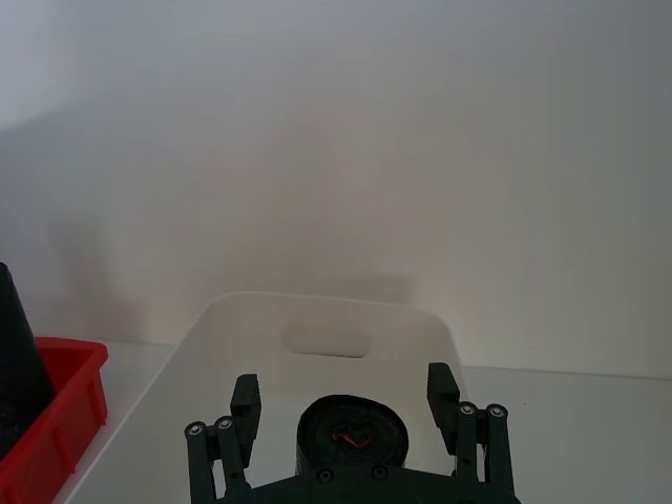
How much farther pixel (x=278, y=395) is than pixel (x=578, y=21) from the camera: 8.5 centimeters.
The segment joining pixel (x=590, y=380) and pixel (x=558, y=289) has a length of 11.5 centimeters.
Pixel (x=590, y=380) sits 43.4 centimeters from the camera.
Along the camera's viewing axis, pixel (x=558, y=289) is 40.5 centimeters out.
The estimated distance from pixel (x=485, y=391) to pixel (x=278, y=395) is 20.6 centimeters.
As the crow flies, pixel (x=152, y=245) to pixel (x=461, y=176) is 30.4 centimeters.
